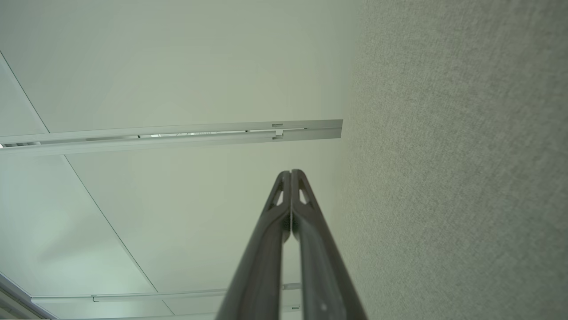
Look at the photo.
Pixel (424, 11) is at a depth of 6.8 in.
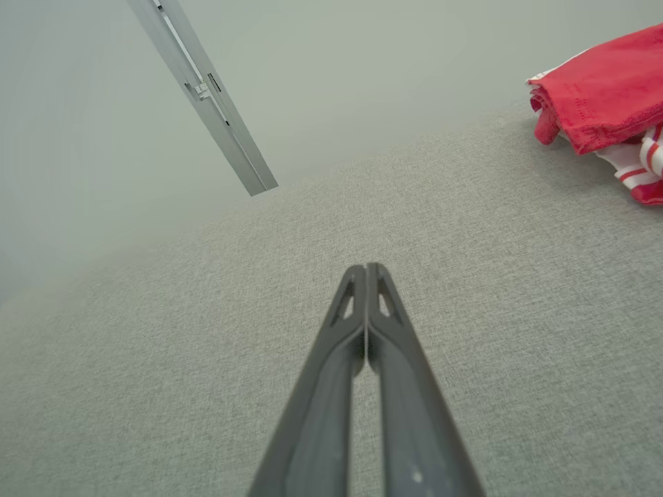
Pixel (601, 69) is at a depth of 8.8 in.
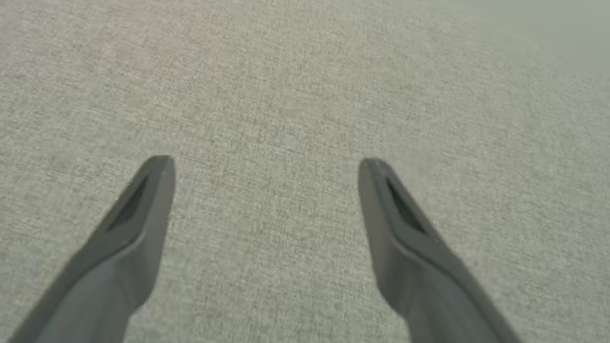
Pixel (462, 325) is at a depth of 2.8 in.
